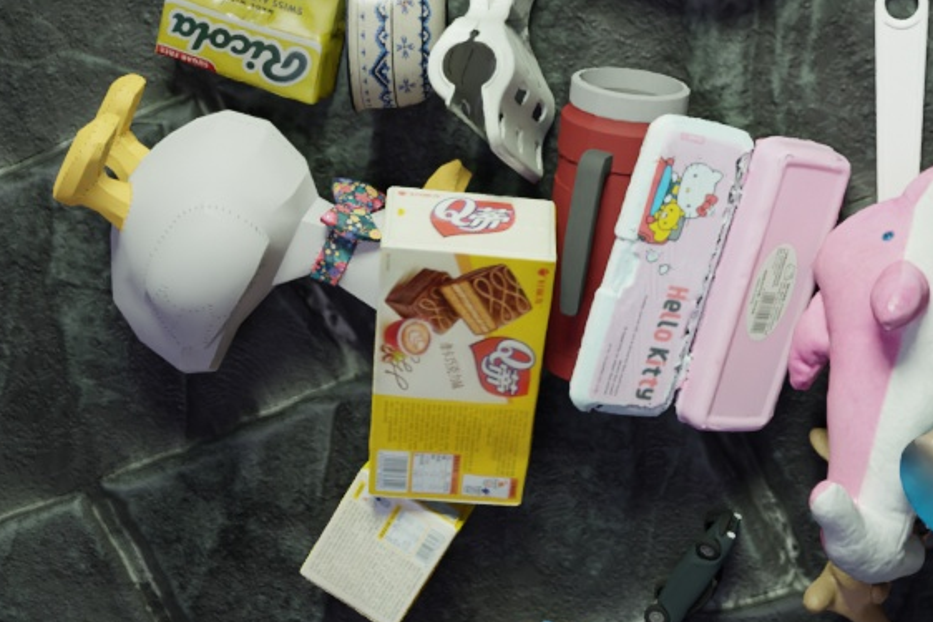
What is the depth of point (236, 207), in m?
0.967
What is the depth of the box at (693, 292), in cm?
97.6
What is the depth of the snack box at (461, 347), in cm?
100.9
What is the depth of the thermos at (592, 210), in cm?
99.3
